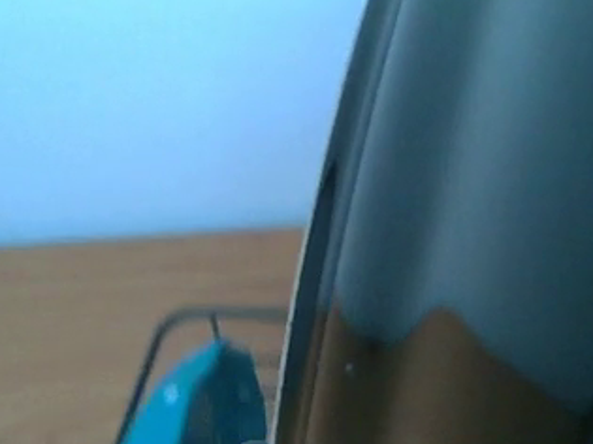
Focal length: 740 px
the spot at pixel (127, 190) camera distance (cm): 63.9
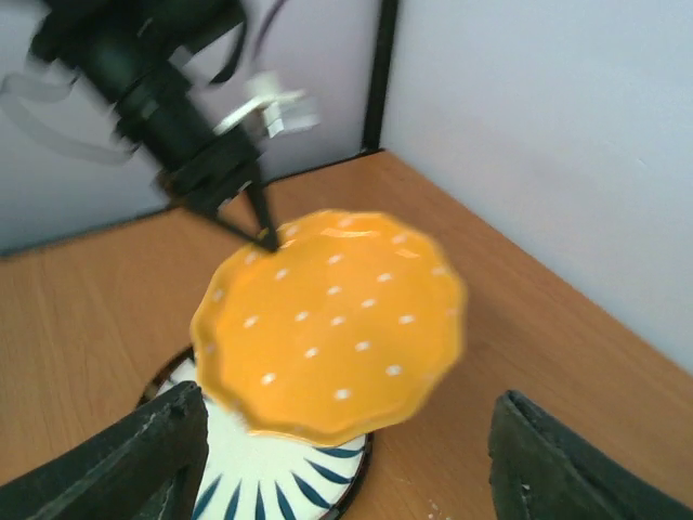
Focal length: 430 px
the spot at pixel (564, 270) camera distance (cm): 61.4
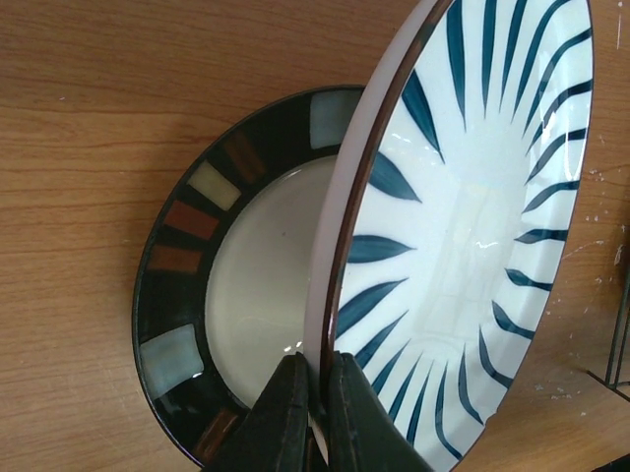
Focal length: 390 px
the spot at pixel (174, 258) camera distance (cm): 16.6
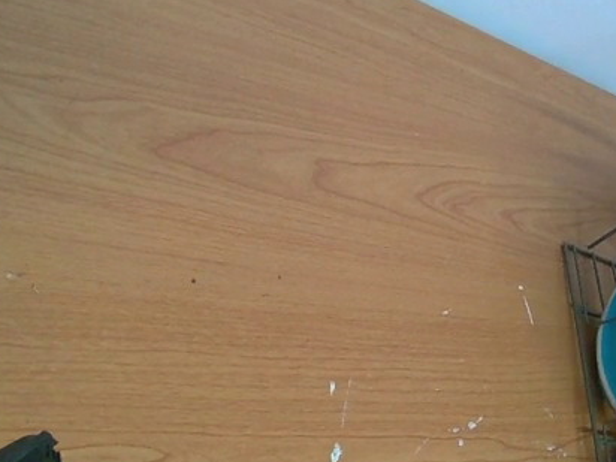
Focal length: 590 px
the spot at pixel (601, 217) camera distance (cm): 56.5
